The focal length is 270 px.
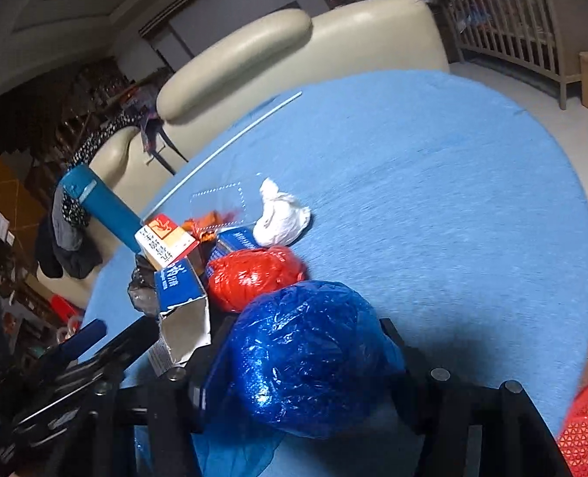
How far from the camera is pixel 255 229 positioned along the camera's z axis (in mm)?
248

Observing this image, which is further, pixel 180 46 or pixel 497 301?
pixel 180 46

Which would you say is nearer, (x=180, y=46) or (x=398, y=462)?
(x=398, y=462)

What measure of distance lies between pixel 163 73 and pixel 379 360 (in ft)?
14.664

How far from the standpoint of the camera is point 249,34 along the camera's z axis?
549 mm

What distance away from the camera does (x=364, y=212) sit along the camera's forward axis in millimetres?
234

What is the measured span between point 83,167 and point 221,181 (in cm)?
27.4

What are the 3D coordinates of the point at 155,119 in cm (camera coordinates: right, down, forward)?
(-43.3, -37.4, 69.2)

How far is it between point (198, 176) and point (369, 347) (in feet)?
1.884

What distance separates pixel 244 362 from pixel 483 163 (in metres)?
0.251

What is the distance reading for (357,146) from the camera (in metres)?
0.315

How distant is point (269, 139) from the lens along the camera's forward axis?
0.486 meters

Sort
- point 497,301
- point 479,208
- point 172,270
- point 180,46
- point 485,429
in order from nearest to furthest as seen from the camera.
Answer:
point 485,429
point 497,301
point 479,208
point 172,270
point 180,46

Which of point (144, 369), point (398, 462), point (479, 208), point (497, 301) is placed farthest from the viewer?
point (144, 369)

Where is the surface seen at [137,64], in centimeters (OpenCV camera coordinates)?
(-272.3, -302.8, 329.2)

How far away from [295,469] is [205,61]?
0.820 meters

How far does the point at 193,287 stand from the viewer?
0.193 metres

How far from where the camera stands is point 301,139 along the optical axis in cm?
41.0

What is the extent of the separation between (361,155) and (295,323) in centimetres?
25.7

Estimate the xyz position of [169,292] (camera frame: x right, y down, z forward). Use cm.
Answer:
(-9.9, 4.1, 19.2)

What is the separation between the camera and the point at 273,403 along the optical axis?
2.85 inches

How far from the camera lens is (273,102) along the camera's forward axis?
25.93 inches

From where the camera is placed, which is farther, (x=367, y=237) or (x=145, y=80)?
(x=145, y=80)
